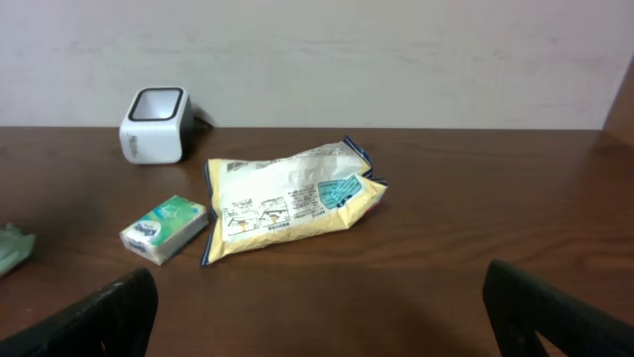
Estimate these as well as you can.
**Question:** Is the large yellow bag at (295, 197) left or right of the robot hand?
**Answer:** left

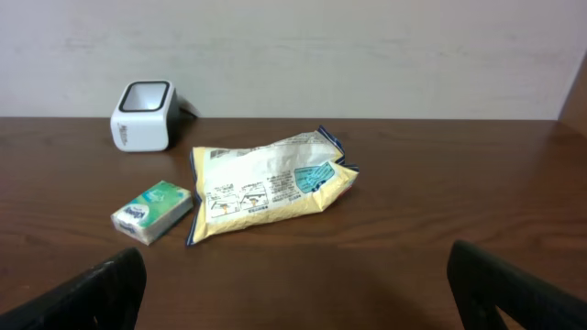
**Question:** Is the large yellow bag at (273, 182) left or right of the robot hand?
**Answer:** left

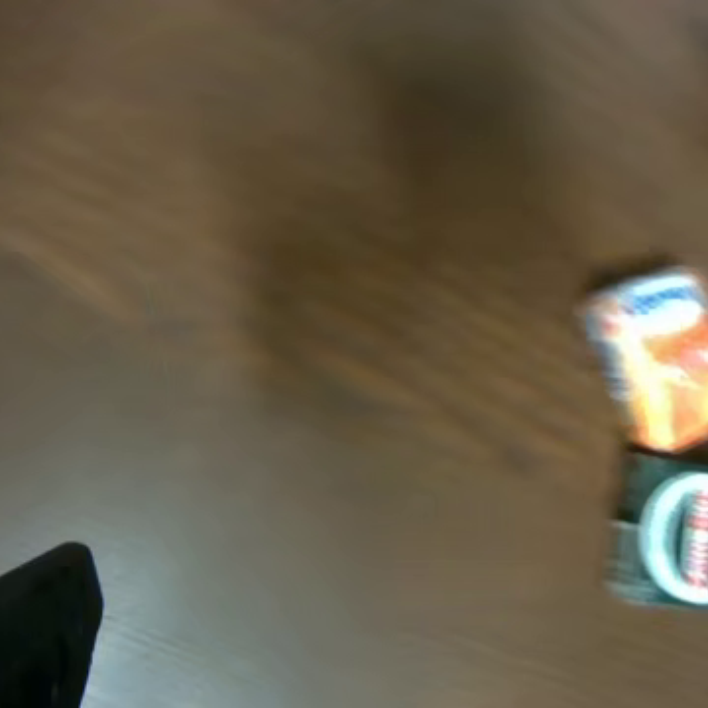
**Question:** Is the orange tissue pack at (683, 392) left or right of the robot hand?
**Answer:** right

